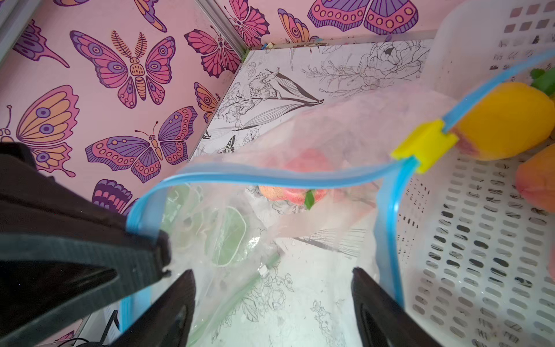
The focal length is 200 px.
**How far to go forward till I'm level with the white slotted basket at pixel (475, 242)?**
Roughly 3.7 in.

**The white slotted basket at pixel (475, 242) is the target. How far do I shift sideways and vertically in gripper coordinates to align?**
8.5 in right, then 2.8 in down.

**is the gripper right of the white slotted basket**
no

